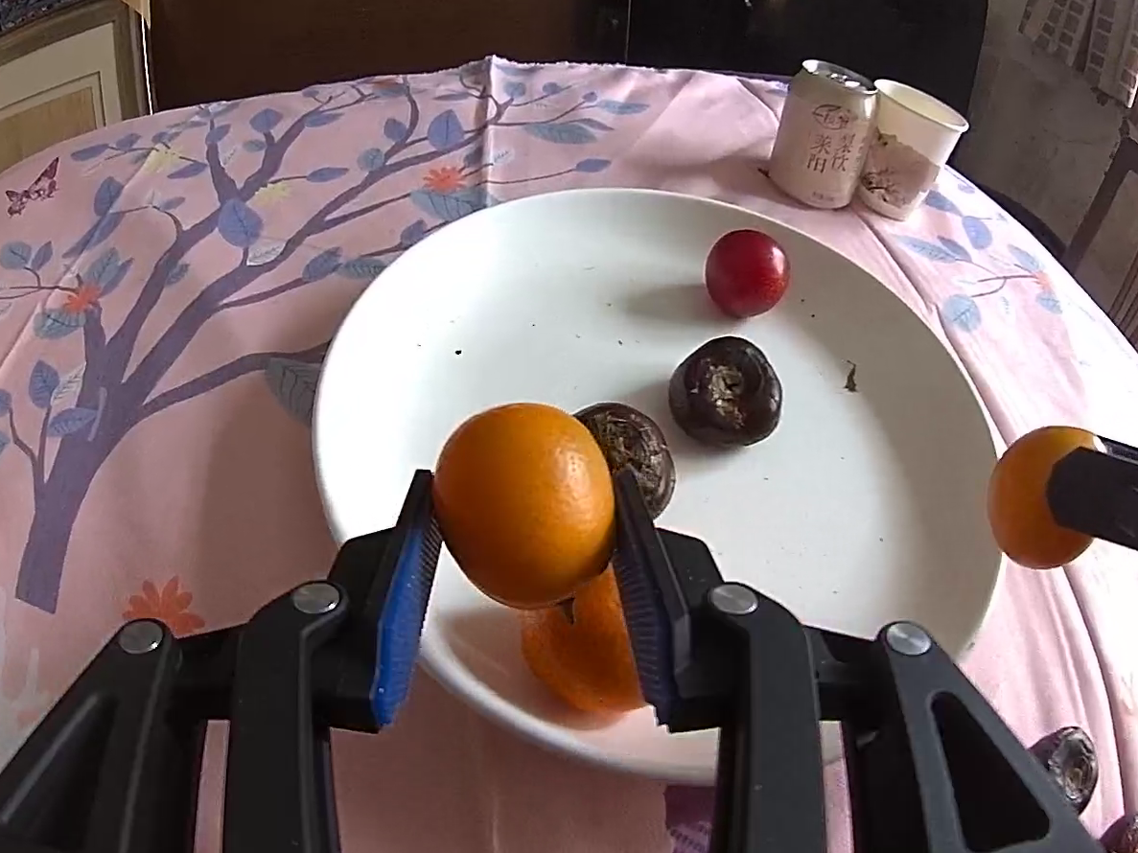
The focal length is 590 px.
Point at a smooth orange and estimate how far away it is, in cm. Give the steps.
Position in the image: (522, 480)
Edges: (495, 408), (558, 602)
Size in pixels = √((558 − 495)² + (602 − 408)²) = 204 px
Actual size ≈ 3.7 cm
Distance = focal length × actual size / size in pixels = 590 × 3.7 / 204 = 10.7 cm
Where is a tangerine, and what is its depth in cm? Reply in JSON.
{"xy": [575, 644], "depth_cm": 11.9}
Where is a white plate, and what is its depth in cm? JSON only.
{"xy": [559, 298], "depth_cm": 26.0}
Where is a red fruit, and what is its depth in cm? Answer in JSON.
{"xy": [746, 264], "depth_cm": 24.1}
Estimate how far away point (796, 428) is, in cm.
21.6
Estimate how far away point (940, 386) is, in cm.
20.7
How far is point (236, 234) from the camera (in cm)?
30.3
